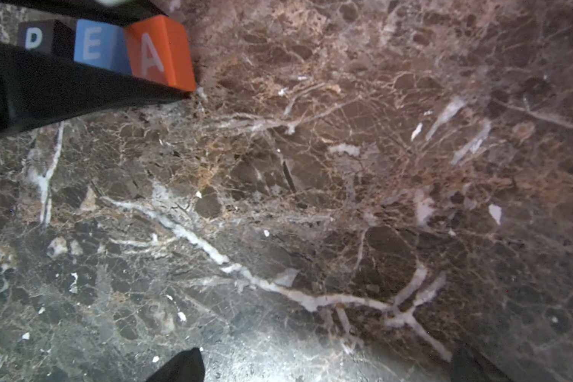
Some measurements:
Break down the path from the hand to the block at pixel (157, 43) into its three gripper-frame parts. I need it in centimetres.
8.5 centimetres left / 10.4 centimetres up / 9.0 centimetres forward
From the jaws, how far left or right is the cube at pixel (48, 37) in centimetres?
16.8 centimetres left
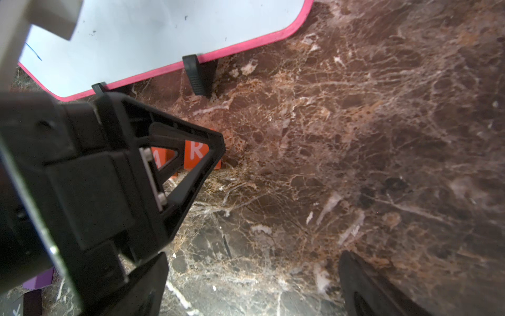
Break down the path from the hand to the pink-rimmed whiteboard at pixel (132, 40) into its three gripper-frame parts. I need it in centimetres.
11.1 centimetres left / 10.9 centimetres up / 13.1 centimetres forward
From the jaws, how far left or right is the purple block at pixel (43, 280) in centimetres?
25.4 centimetres left
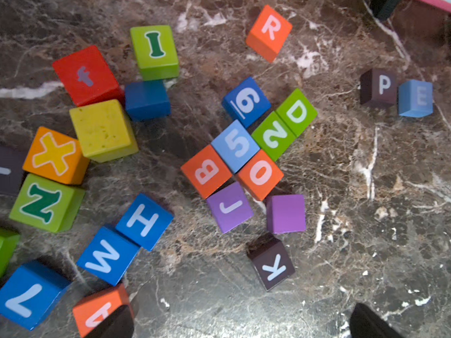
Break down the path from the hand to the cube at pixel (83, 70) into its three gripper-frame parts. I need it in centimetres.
10.0 centimetres left / 8.7 centimetres up / 9.8 centimetres forward
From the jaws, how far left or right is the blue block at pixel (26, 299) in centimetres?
13.8 centimetres left
